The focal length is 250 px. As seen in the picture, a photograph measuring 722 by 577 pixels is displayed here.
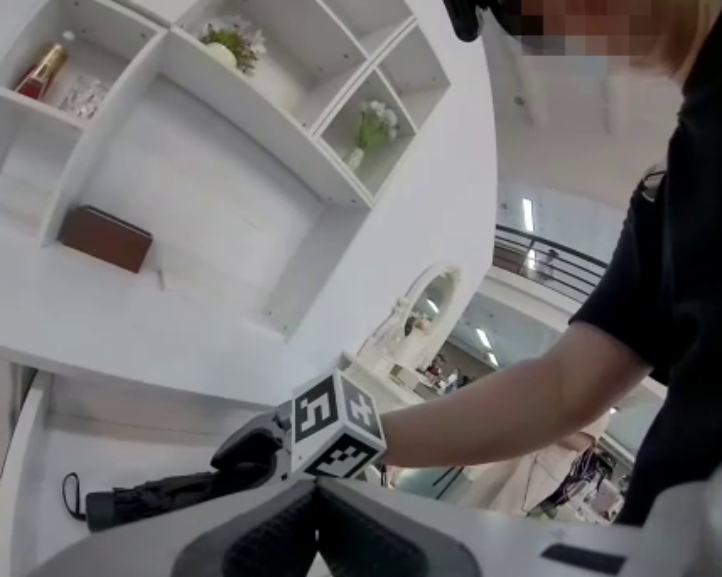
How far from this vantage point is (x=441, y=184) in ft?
4.786

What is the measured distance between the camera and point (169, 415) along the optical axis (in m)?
0.287

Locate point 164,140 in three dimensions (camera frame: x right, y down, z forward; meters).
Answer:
(-0.515, -0.449, 0.563)

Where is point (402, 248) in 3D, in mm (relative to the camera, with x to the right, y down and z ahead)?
(221, -214, 1410)

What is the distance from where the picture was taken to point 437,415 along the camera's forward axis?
9.37 inches

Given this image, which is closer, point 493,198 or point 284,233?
point 284,233

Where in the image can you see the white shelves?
[270, 14]

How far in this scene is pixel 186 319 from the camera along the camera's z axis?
1.458 ft

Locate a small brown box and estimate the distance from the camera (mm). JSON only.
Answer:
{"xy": [105, 238], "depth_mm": 429}

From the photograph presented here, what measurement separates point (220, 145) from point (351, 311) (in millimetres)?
913

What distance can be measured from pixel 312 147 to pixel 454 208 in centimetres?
122.9

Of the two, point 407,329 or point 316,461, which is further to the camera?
point 407,329

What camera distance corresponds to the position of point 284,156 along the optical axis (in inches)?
30.55

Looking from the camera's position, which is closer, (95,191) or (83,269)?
(83,269)

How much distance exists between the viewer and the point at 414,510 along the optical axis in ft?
0.217

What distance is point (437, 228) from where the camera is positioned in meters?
1.585

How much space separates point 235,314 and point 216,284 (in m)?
0.173

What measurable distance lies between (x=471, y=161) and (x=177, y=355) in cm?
188.5

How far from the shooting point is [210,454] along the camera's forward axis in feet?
1.026
